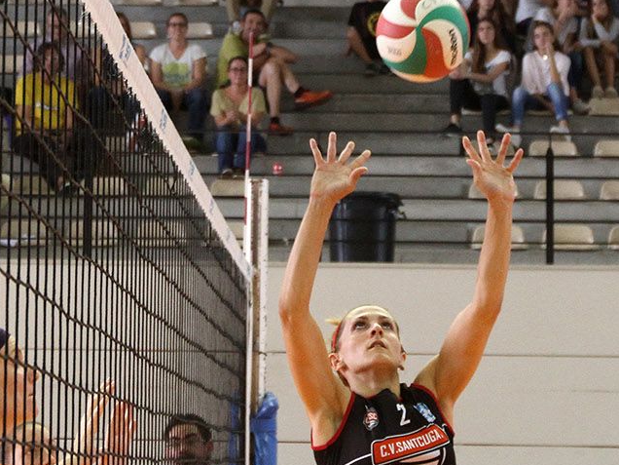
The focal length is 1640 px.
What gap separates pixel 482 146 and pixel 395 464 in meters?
1.33

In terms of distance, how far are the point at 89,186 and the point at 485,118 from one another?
31.9ft

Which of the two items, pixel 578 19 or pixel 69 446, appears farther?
pixel 578 19

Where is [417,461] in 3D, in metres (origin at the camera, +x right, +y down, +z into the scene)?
(0.35, 0.75, 5.42)

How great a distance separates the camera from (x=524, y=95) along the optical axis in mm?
14755

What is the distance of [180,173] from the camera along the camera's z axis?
635cm

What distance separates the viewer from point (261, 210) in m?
7.80

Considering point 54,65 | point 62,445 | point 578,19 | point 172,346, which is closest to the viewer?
point 62,445

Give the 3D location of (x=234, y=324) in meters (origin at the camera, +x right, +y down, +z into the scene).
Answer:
(-0.36, 0.43, 7.79)

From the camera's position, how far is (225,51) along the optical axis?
604 inches

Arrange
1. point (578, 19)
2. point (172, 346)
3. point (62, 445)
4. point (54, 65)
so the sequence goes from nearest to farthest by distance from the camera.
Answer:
1. point (62, 445)
2. point (54, 65)
3. point (172, 346)
4. point (578, 19)

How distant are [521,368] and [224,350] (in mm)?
5945

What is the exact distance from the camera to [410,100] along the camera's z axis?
15.9 metres

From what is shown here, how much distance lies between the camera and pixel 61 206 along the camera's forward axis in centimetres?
451

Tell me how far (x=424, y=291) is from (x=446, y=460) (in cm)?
763

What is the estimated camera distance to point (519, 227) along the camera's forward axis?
14.4 meters

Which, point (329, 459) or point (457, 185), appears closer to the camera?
point (329, 459)

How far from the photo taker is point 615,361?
13117mm

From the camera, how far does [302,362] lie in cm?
539

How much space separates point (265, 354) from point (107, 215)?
2.57 metres

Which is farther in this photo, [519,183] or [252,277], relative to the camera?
[519,183]

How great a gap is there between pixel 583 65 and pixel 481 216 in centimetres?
248

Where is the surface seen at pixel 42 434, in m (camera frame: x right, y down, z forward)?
(-0.77, 0.58, 4.75)
